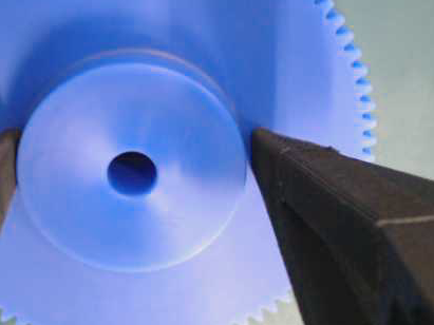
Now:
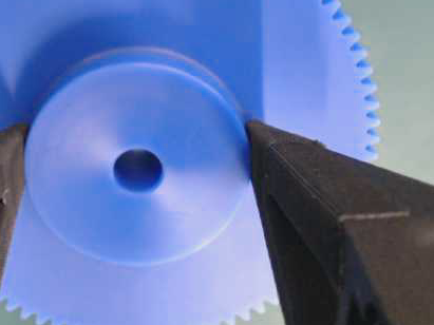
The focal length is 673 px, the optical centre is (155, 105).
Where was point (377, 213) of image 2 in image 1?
on the gripper
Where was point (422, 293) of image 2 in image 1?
on the gripper
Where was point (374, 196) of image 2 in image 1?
on the gripper
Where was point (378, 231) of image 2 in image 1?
on the gripper
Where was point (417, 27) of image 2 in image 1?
out of view
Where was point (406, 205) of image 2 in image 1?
on the gripper
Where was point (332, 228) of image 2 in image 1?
on the gripper
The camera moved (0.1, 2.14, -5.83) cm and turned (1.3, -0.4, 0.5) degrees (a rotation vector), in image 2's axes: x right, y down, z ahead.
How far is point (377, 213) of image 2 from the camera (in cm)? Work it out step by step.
Match in image 1: it moves with the camera, so can't triangulate
Estimated depth ≈ 9.8 cm
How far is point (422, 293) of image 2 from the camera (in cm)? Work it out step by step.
Match in image 1: it moves with the camera, so can't triangulate
Estimated depth ≈ 8.6 cm
